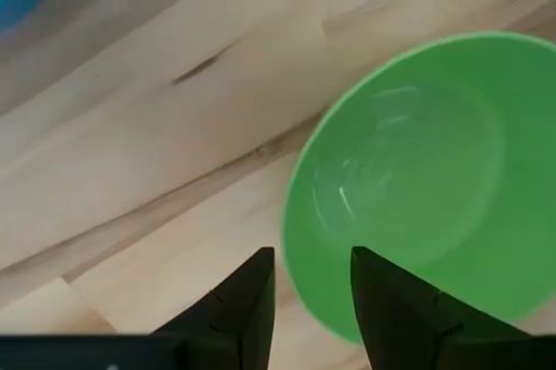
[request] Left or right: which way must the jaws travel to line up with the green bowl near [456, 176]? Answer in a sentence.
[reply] In the photo, the green bowl near [456, 176] is found to the right of the gripper.
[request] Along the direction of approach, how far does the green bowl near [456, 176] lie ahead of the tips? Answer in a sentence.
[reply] The forward distance from the fingertips along the gripper's axis to the green bowl near [456, 176] is 2.3 in.
